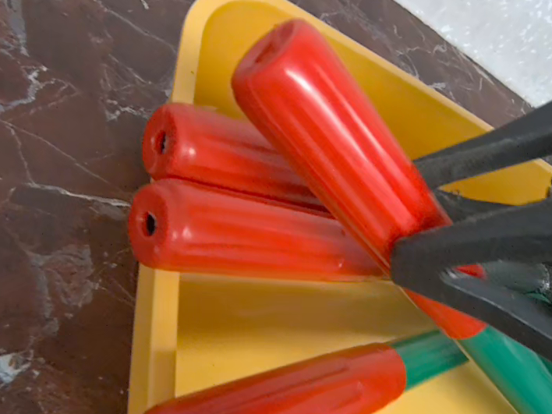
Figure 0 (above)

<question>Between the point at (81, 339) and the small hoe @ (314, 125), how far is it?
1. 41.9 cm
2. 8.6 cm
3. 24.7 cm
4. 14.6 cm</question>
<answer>4.</answer>
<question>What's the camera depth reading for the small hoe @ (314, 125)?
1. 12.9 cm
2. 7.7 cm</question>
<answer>1.</answer>
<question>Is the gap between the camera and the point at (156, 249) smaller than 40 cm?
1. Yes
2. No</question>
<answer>1.</answer>
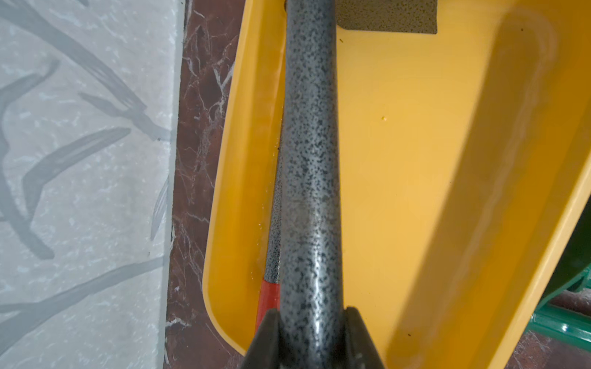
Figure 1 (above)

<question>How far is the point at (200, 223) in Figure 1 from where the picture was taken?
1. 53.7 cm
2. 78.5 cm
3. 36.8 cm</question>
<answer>3.</answer>
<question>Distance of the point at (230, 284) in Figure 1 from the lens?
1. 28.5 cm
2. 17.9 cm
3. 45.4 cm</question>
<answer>1.</answer>
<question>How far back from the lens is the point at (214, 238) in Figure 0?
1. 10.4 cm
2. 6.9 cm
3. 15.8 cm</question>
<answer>3.</answer>
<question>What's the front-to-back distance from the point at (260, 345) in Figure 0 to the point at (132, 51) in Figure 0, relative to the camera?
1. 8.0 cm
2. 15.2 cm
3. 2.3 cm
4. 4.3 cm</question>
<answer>4.</answer>
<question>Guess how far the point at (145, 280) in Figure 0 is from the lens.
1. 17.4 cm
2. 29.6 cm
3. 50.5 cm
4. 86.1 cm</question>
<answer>1.</answer>
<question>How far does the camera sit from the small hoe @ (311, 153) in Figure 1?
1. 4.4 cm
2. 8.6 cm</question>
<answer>2.</answer>
